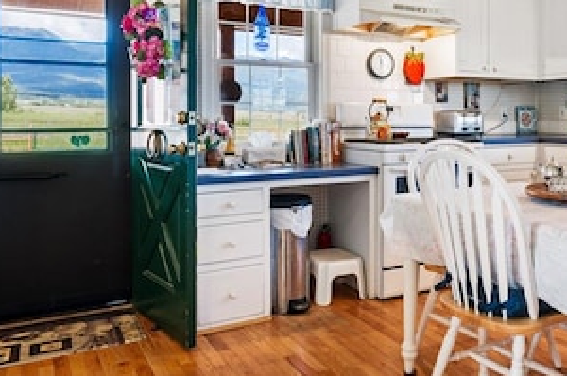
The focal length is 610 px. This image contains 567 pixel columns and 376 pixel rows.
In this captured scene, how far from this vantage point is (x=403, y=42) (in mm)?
4478

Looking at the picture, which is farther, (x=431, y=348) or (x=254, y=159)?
(x=254, y=159)

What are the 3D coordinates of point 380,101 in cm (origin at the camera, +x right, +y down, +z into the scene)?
(69, -61, 422)

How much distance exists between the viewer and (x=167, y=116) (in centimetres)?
346

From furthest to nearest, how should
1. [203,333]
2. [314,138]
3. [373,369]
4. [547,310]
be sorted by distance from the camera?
[314,138], [203,333], [373,369], [547,310]

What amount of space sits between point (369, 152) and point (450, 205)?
6.05ft

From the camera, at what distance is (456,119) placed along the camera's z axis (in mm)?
4259

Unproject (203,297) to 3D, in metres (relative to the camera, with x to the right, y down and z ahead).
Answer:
(-0.39, 0.56, 3.40)

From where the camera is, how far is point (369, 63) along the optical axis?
4.34m

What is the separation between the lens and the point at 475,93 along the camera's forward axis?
4.70 m

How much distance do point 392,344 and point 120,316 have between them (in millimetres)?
1609

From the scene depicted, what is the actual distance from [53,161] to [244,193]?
114cm

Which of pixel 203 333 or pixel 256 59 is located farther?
pixel 256 59

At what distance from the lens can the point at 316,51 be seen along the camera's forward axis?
4.19 metres

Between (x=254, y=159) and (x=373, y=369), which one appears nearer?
(x=373, y=369)

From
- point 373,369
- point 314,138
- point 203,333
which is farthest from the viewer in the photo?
point 314,138

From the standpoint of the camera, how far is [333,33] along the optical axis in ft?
13.8

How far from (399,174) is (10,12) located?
236cm

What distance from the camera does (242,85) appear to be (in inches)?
160

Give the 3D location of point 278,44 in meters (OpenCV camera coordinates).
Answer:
(-0.02, -0.97, 4.13)

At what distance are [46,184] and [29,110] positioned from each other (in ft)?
1.39

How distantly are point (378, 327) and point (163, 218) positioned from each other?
1284 millimetres

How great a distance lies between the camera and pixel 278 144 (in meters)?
4.12
